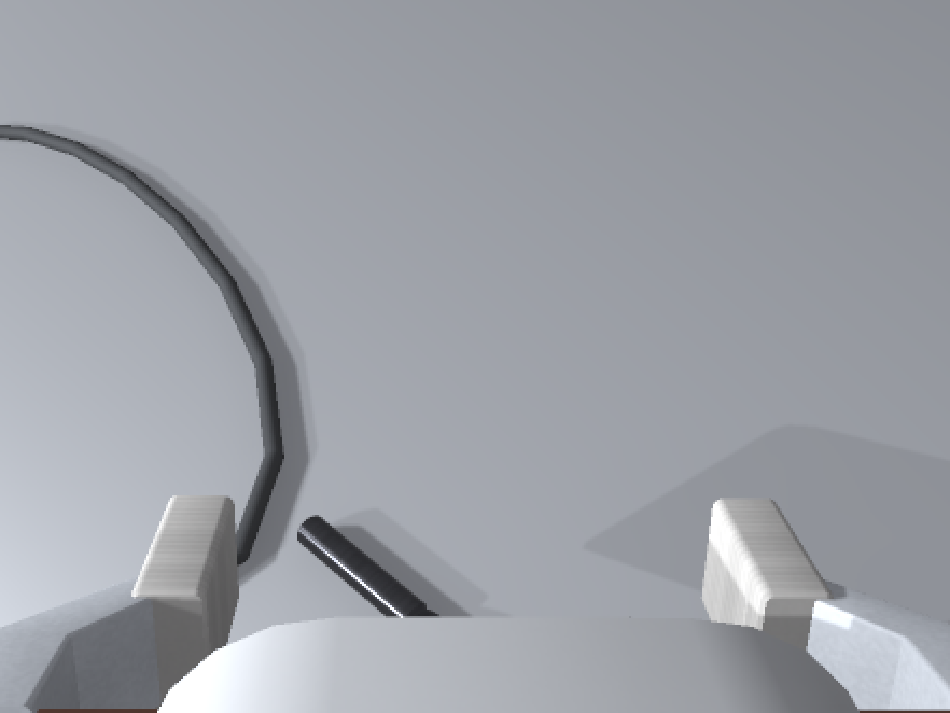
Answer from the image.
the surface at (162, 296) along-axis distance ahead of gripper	4 in
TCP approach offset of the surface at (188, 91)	6 in
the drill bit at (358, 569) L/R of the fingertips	Left
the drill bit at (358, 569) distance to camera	7 in
